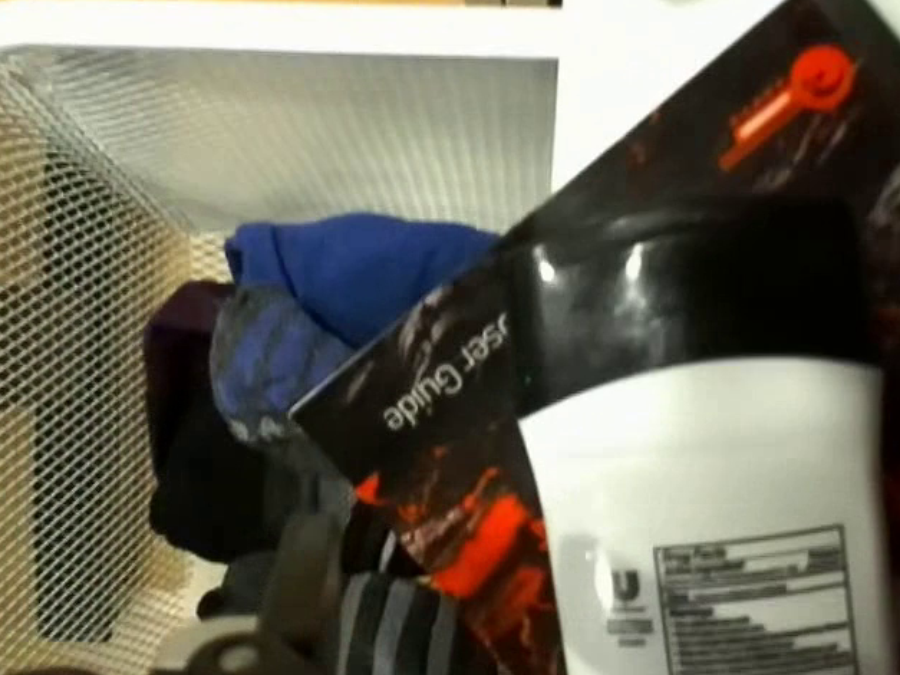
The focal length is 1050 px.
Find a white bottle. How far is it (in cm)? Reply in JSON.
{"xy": [696, 375], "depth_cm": 19.1}
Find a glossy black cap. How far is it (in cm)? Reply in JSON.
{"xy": [689, 282], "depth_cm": 19.0}
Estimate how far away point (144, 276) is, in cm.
41.8
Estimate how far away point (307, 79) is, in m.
0.284
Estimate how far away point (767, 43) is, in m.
0.208
